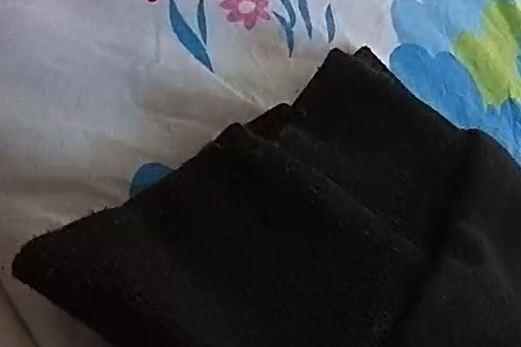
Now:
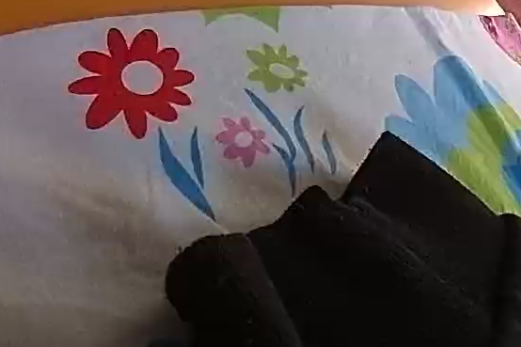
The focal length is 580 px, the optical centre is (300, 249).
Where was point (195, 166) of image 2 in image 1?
[200, 26]
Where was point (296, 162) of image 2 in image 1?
[295, 28]
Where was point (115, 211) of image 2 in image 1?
[126, 58]
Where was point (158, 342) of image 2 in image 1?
[151, 163]
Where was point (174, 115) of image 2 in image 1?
out of view
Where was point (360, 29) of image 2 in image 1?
out of view
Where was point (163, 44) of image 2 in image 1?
out of view
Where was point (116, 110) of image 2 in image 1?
out of view
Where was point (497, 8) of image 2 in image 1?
out of view
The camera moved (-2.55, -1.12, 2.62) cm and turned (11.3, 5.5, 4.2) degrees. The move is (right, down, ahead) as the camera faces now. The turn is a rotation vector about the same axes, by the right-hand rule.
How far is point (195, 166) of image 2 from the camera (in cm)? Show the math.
In image 1: (200, 26)
Lens distortion: too large to triangulate
Estimated depth ≈ 16.2 cm
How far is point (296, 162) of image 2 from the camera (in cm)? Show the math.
In image 1: (295, 28)
Lens distortion: too large to triangulate
Estimated depth ≈ 19.2 cm
